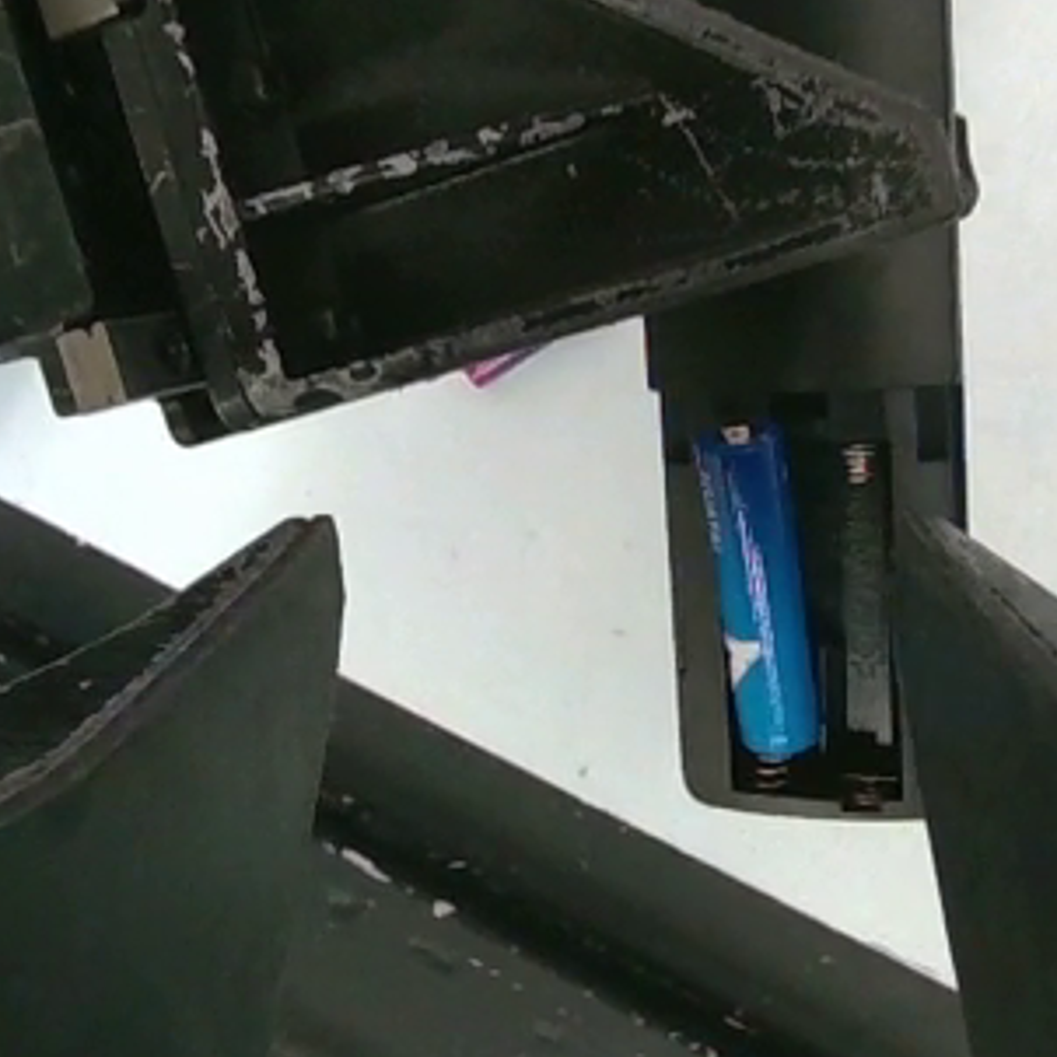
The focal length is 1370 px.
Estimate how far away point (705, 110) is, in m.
0.155
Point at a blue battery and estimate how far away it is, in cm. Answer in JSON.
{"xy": [743, 460], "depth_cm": 16.0}
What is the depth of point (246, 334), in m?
0.156
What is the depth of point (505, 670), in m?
0.366
